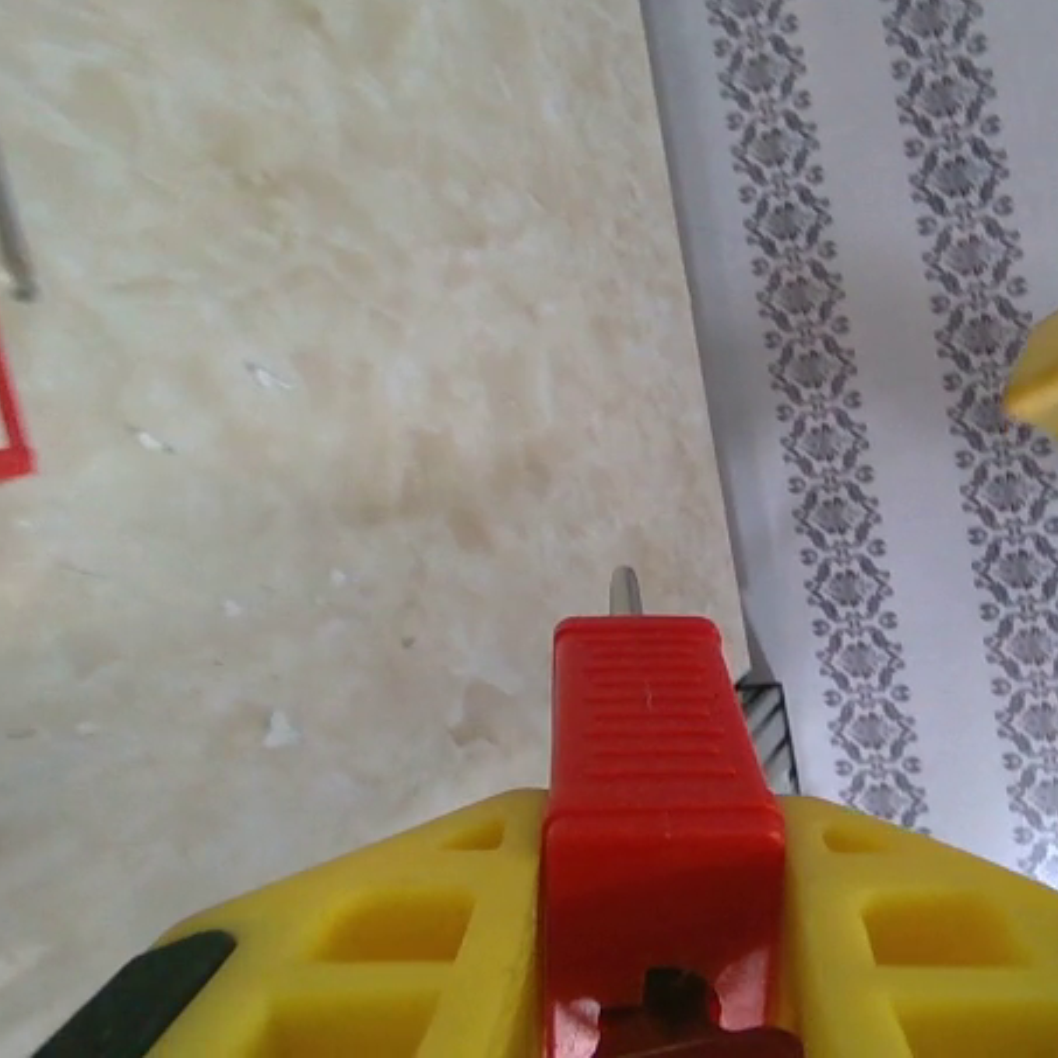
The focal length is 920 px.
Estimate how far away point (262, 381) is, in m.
0.30
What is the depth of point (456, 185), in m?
0.43
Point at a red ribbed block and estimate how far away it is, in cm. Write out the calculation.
Pixel: (664, 841)
Edges: (543, 837), (783, 837)
Size in the image = 783 - 543 = 240 px
Real size ≈ 2.0 cm
Distance = focal length · real size / size in the image = 920 · 2.0 / 240 = 7.7 cm
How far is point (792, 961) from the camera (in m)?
0.07
